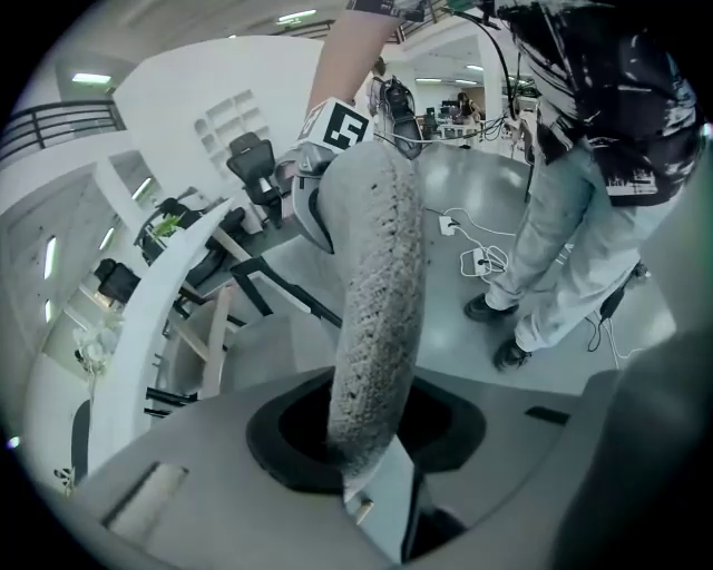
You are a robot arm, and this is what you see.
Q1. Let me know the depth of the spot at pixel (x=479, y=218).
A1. I'd say 119.6 centimeters.

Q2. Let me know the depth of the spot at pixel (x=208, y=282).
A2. I'd say 169.4 centimeters.

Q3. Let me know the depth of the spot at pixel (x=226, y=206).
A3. I'd say 44.5 centimeters.

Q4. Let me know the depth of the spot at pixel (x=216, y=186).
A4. I'd say 199.0 centimeters.

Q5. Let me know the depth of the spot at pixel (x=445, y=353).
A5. I'd say 69.6 centimeters.

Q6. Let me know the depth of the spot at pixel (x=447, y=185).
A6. I'd say 169.4 centimeters.

